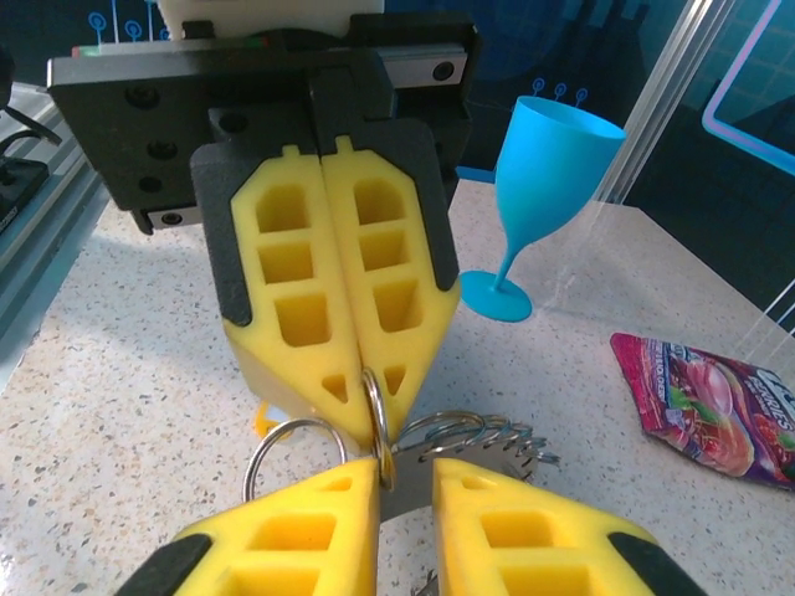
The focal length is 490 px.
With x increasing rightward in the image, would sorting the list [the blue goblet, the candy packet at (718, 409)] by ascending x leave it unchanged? Yes
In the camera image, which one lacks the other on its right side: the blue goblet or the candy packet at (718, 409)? The candy packet
